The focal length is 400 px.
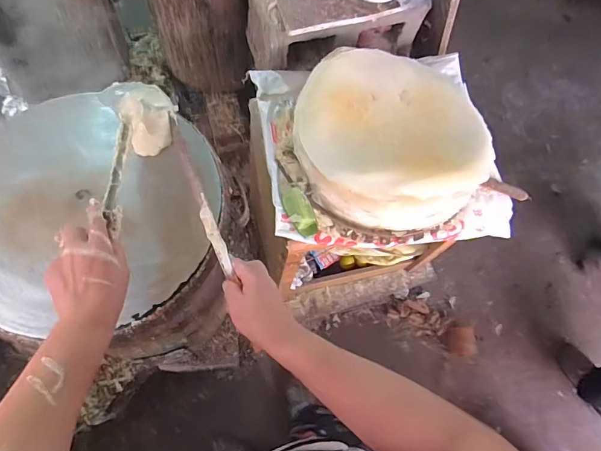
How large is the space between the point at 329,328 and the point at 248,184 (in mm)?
556

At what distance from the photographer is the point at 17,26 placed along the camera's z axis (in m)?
0.914

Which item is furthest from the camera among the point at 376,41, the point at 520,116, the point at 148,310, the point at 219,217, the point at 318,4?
the point at 520,116

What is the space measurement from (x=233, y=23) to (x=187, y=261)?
0.759 metres

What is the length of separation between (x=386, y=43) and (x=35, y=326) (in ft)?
3.088

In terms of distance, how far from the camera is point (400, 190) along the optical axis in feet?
2.319

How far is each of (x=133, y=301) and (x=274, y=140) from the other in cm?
45.9

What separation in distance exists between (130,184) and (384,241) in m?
0.475

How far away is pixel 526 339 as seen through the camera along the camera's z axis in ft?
4.697

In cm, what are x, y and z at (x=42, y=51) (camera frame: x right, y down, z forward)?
(-66.2, -44.5, 96.6)

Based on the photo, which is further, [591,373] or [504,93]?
[504,93]

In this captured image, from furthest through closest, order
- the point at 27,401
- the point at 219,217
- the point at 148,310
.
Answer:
the point at 219,217
the point at 148,310
the point at 27,401

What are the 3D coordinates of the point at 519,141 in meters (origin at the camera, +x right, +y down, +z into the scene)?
(0.894, -0.347, 1.707)

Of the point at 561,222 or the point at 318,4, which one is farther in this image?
the point at 561,222

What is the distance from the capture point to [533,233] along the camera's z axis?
5.123 feet

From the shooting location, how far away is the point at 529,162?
66.71 inches

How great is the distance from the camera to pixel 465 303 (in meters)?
1.485

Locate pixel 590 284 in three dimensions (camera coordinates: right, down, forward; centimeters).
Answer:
(101.8, 20.8, 149.0)

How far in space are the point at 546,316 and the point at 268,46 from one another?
1.337 m

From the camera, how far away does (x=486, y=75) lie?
181.4 cm

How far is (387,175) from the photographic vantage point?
70.8cm

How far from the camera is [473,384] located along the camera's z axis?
54.60 inches
